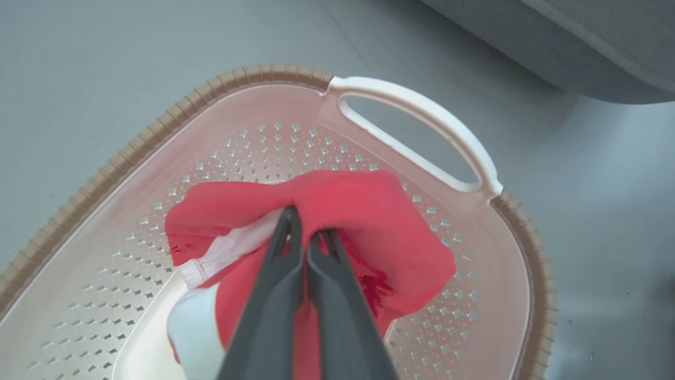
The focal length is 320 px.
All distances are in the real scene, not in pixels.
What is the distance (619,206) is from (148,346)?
51.4cm

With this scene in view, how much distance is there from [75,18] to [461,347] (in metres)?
0.511

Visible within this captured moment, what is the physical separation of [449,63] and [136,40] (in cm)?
37.3

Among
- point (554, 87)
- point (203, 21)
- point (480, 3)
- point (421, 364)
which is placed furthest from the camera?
point (554, 87)

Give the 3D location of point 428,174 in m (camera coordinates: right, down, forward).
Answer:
(0.060, -0.010, 0.214)

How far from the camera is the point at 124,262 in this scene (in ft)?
0.663

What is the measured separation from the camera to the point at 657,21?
9.57 inches

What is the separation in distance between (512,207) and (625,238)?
29.3 cm

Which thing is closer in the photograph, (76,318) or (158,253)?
(76,318)

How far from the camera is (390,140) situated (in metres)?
0.214

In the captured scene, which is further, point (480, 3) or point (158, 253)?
point (480, 3)

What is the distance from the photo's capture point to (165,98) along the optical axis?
0.337m

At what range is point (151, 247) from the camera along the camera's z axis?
0.724 ft

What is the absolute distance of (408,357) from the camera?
8.90 inches

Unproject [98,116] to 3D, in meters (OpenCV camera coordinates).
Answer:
(-0.257, -0.080, 0.322)

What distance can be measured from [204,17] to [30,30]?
0.670 ft

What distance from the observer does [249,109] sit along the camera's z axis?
0.208 metres

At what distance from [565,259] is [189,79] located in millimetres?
456

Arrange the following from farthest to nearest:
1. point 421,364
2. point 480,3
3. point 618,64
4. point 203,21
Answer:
point 203,21 > point 480,3 > point 618,64 > point 421,364

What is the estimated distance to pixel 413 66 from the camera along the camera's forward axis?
38.9cm

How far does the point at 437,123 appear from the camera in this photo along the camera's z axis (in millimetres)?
182

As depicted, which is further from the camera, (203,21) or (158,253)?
(203,21)

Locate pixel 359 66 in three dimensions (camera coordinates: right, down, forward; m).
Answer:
(0.026, -0.146, 0.380)
